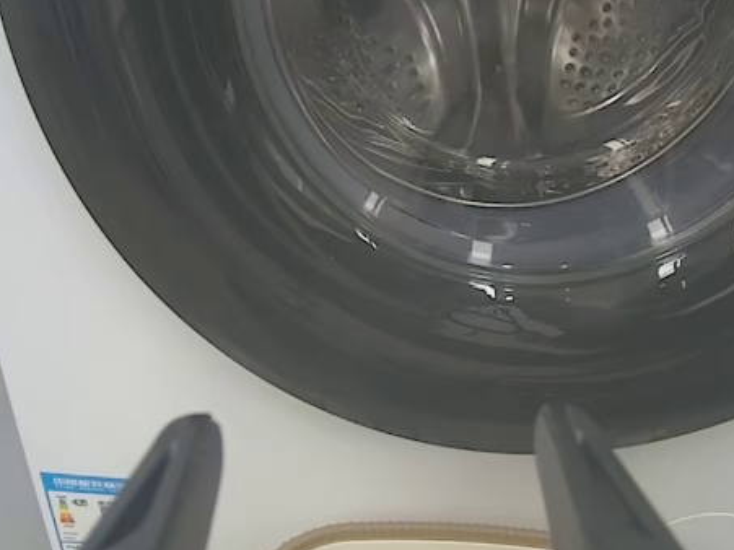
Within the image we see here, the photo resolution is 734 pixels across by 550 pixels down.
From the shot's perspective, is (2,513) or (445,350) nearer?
(445,350)

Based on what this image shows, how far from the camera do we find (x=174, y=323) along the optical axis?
18.10 inches

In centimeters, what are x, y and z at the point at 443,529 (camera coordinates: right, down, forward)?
(4.9, 16.4, 51.2)

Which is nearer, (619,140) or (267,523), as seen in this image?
(619,140)

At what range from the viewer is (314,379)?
442mm

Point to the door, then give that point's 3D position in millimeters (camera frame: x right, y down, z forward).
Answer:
(95, 130), at (-123, -65, 371)

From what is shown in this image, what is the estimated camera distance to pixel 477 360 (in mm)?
433

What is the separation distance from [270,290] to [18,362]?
0.561ft

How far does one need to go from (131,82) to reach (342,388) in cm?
19.2

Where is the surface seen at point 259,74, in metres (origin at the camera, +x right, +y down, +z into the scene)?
(-0.052, -0.098, 0.397)

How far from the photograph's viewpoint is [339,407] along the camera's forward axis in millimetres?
452

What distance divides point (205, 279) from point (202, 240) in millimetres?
22

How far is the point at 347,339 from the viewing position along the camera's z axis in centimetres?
43.0

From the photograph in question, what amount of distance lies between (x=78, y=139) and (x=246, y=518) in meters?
0.289

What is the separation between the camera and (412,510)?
540mm

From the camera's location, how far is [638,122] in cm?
44.4

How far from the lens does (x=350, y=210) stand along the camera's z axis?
43.3 cm

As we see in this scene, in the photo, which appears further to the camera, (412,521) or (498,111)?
(412,521)
